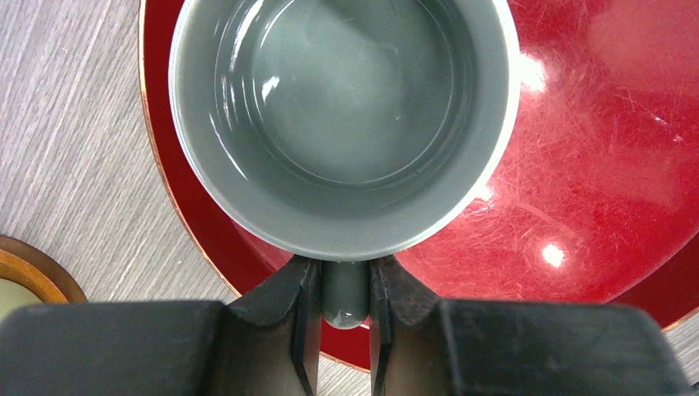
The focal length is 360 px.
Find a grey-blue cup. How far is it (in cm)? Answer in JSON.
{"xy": [345, 98], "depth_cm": 13.9}
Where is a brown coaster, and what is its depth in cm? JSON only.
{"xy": [30, 268], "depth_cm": 20.6}
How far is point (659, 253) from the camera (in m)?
0.20
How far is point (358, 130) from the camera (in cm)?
14.2
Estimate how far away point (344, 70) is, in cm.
13.6
